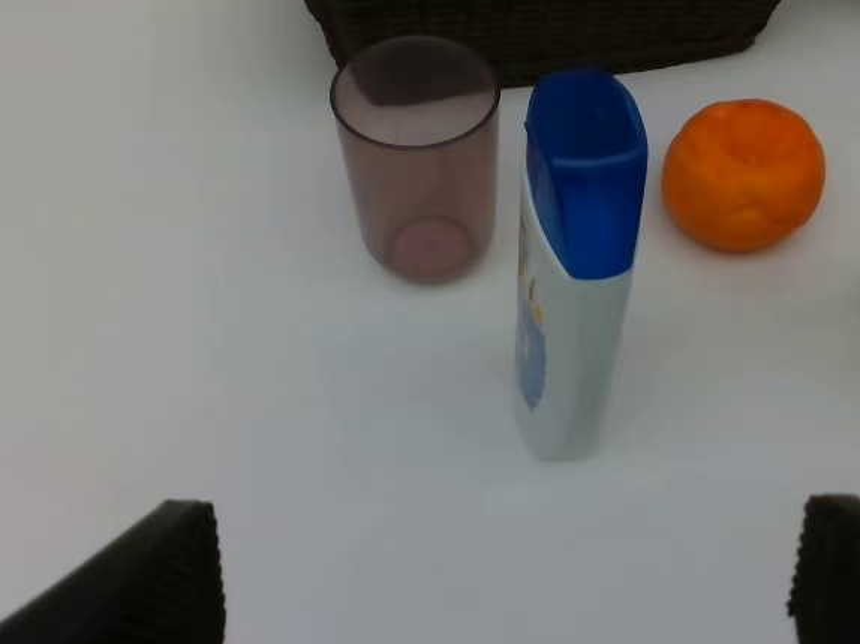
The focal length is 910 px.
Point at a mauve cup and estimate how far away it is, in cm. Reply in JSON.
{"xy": [417, 156], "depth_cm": 35.6}
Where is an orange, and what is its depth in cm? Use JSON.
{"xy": [745, 174], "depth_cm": 41.0}
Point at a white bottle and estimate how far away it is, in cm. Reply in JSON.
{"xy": [577, 262], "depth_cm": 27.1}
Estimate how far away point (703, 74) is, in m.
0.526
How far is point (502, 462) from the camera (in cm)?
38.4
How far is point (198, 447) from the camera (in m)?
0.389
